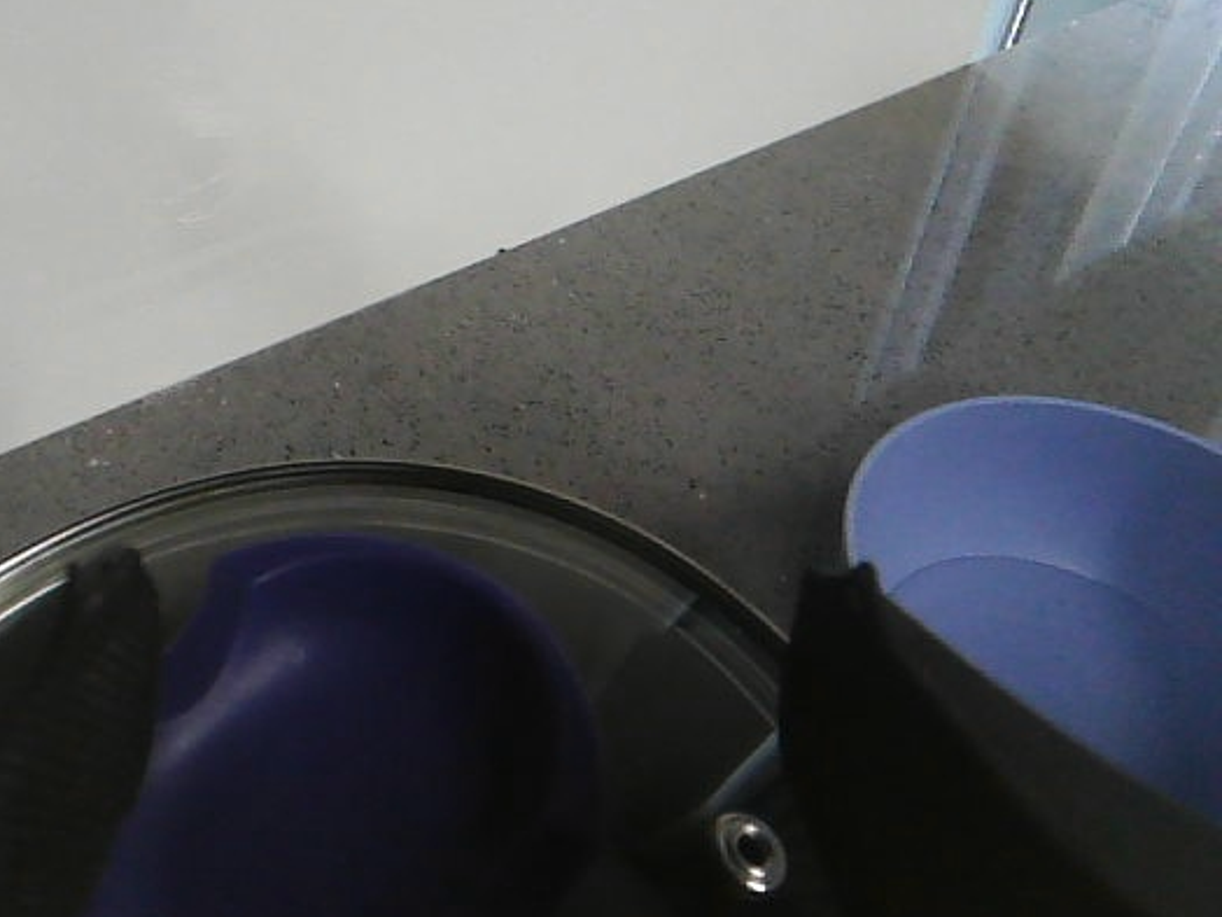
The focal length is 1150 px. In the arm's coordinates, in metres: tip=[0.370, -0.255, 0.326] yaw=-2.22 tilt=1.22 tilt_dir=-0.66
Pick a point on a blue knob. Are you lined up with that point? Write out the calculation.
Blue knob: pixel (360, 738)
Spot straight below the gripper: (448, 885)
Error right in the image ≈ -0.013 m
Error up in the image ≈ 0.018 m
Image right, in the arm's axes = (cos(yaw), sin(yaw)) = (cos(-2.22), sin(-2.22)) = (-0.605, -0.797)
Image up, in the arm's axes = (-sin(yaw), cos(yaw)) = (0.797, -0.605)
Move = error right * image right + error up * image up = -0.013 * (-0.605, -0.797) + 0.018 * (0.797, -0.605) = (0.022, -0.001) m
Goal = tip + move = (0.370, -0.255) + (0.022, -0.001) = (0.392, -0.256) m
Length of the move = sqrt(0.022^2 + (-0.001)^2) = 0.022 m
Lined up (within 0.02 m)? 0.022 >= 0.02, so no
